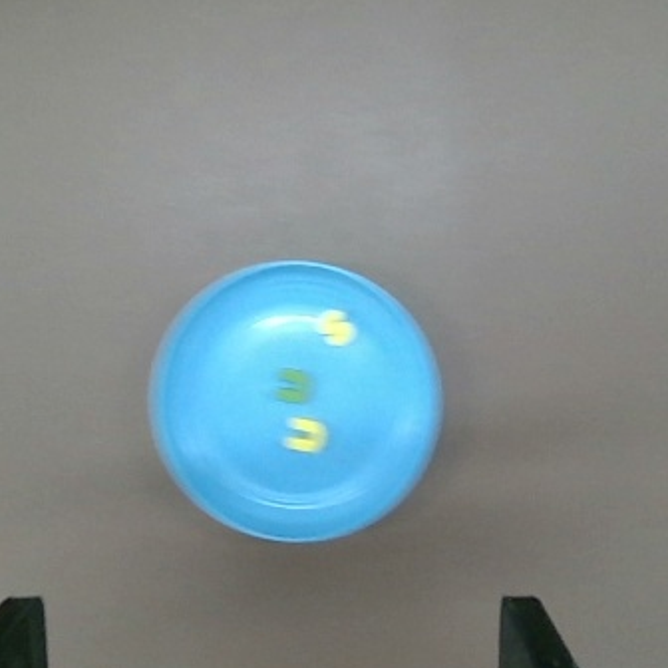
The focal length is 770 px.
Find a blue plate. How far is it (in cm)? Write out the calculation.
Pixel: (293, 382)
Edges: (152, 401), (440, 401)
Size in the image = 440 - 152 = 288 px
True size: about 20.1 cm
Depth = focal length * true size / size in the image = 770 * 20.1 / 288 = 53.7 cm
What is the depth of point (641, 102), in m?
0.543
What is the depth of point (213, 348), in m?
0.554
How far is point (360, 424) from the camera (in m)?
0.555
